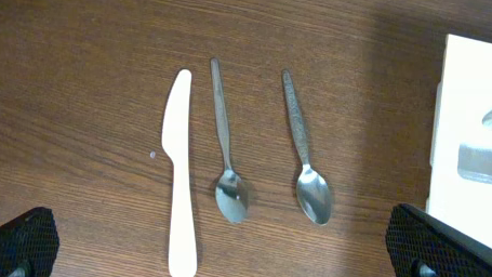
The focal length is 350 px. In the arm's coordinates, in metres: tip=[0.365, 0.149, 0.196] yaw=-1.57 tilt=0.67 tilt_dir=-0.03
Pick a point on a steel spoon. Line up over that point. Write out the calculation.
Steel spoon: at (231, 192)
Where the gripper would land: (218, 193)
Error right in the picture ≈ 0.012 m
Error up in the picture ≈ 0.001 m
Picture right, in the arm's axes = (cos(yaw), sin(yaw)) = (cos(-1.57), sin(-1.57)) = (0.001, -1.000)
Picture up, in the arm's axes = (-sin(yaw), cos(yaw)) = (1.000, 0.001)
Move = error right · picture right + error up · picture up = 0.012 · (0.001, -1.000) + 0.001 · (1.000, 0.001) = (0.001, -0.012) m
Goal = tip + move = (0.365, 0.149) + (0.001, -0.012) = (0.366, 0.137) m
Length of the move = √(0.001² + (-0.012)²) = 0.012 m
Already lined up (within 0.02 m)? 0.012 < 0.02, so yes
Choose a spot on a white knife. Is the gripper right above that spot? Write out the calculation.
White knife: at (174, 131)
Where the gripper would land: (218, 193)
Error right in the picture ≈ -0.038 m
Error up in the picture ≈ 0.052 m
Picture right, in the arm's axes = (cos(yaw), sin(yaw)) = (cos(-1.57), sin(-1.57)) = (0.001, -1.000)
Picture up, in the arm's axes = (-sin(yaw), cos(yaw)) = (1.000, 0.001)
Move = error right · picture right + error up · picture up = -0.038 · (0.001, -1.000) + 0.052 · (1.000, 0.001) = (0.052, 0.038) m
Goal = tip + move = (0.365, 0.149) + (0.052, 0.038) = (0.417, 0.187) m
Length of the move = √(0.052² + 0.038²) = 0.064 m
Lined up (within 0.02 m)? 0.064 ≥ 0.02, so no
